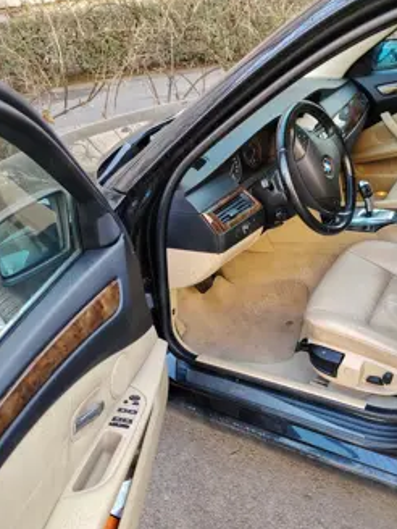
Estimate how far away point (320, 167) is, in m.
1.246
